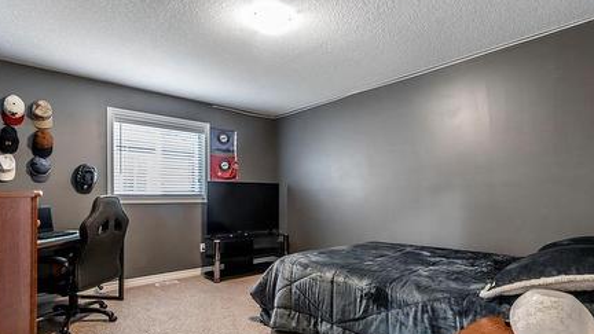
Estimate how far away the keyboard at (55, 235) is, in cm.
282.2
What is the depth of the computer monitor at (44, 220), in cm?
297.9
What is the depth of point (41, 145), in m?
3.08
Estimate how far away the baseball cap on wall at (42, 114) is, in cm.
307.6
